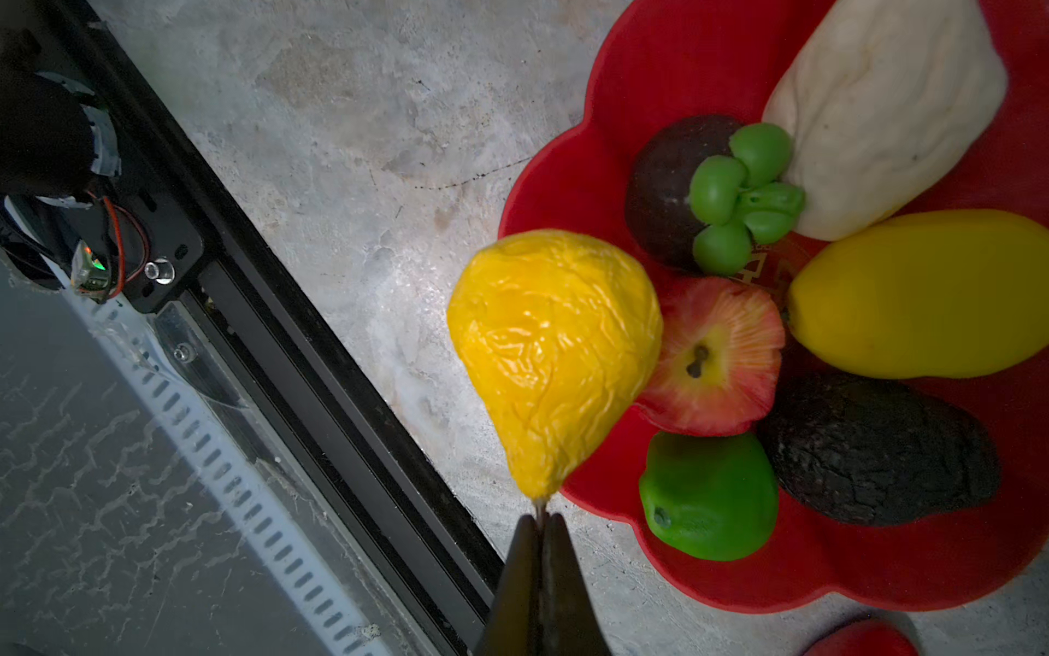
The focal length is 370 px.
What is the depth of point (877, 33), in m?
0.112
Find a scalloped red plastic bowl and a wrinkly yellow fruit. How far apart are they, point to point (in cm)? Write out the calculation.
Scalloped red plastic bowl: at (690, 58), depth ≈ 15.3 cm
Wrinkly yellow fruit: at (555, 320), depth ≈ 7.9 cm
Gap across the image ≈ 11.8 cm
Depth gap = 15.3 - 7.9 = 7.4 cm
Straight-line distance = √(gap across the image² + depth gap²) = √(11.8² + 7.4²) = 13.9 cm
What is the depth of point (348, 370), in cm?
23.5
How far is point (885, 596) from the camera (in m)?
0.153
